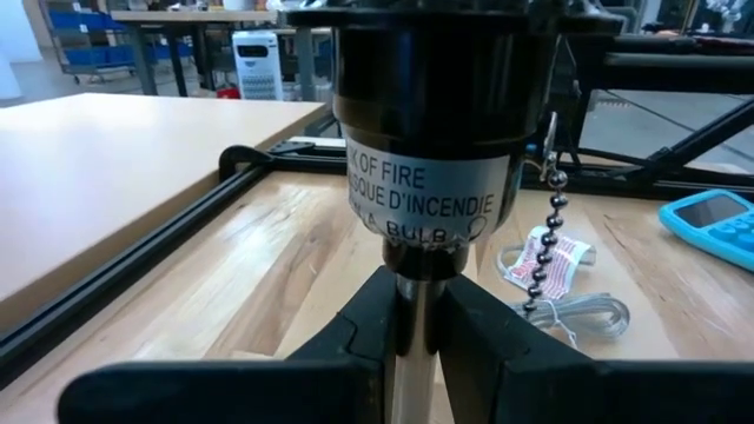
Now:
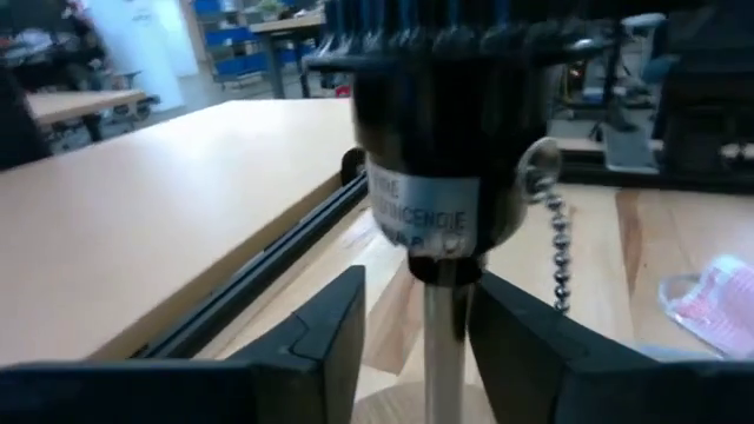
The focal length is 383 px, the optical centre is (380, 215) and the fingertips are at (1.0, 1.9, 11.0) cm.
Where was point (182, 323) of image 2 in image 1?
[24, 322]
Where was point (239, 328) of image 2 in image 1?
[98, 326]
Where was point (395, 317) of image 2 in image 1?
[270, 304]
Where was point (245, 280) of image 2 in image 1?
[107, 275]
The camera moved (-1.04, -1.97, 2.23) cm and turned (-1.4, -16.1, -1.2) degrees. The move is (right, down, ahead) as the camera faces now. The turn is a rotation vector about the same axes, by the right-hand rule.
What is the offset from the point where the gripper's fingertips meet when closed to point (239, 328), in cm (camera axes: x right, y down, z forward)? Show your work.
In image 1: (98, 326)
Lens distortion: small
Corrected for the turn = (98, 326) rotated by (1.4, 16.1, 1.2) degrees = (238, 297)
Shift in y = 297 - 328 = -31 px
Pixels from centre = 297 - 215 = 82 px
Depth = (focal length * move down - pixels from centre * move ahead) / shift = (383 * (-1.97) - 82 * 2.23) / (-31) = (-754.51 - 182.86) / (-31) = -937.37 / (-31) = 30.2 cm
Right of the camera = (x - centre x) * depth / focal length = (239 - 380) * 30.2 / 383 = -11.1 cm
Down from the camera = (y - centre y) * depth / focal length = (328 - 215) * 30.2 / 383 = 8.9 cm
From the fingertips = (right, down, depth) - fingertips = (-11.1, 8.9, 30.2) - (1.0, 1.9, 11.0) = (-12.1, 7.0, 19.2) cm
Would the fingertips close on that exact spot? no
